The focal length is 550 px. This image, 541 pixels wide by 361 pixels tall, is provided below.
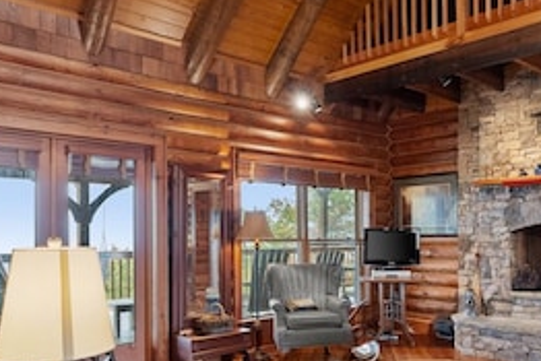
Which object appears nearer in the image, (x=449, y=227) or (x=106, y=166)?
(x=106, y=166)

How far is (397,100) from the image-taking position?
6.81 metres

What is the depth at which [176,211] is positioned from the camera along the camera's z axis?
5671 millimetres

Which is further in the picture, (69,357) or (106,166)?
(106,166)

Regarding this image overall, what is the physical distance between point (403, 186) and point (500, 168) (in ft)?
5.02

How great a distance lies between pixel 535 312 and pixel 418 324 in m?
1.77

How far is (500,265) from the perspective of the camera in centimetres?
571

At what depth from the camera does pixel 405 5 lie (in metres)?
5.56

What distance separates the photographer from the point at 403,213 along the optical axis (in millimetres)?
7129

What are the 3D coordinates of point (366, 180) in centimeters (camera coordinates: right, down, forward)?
(129, 2, 713)

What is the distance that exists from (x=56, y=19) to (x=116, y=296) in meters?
2.47

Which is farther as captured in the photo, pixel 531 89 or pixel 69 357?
pixel 531 89

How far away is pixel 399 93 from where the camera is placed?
684 centimetres

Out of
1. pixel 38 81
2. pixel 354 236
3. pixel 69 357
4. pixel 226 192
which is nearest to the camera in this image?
pixel 69 357

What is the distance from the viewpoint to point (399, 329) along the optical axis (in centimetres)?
667

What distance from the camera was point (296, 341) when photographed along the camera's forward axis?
5.13 meters

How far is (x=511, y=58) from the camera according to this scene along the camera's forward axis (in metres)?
4.69

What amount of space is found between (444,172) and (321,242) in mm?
1779

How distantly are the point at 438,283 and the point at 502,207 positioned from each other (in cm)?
134

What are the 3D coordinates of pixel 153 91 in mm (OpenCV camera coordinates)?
(-1047, -816, 5665)

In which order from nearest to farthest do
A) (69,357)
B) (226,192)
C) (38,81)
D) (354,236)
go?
(69,357) → (38,81) → (226,192) → (354,236)

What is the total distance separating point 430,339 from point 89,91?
4513mm

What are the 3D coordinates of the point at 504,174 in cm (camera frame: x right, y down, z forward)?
(261, -7, 579)
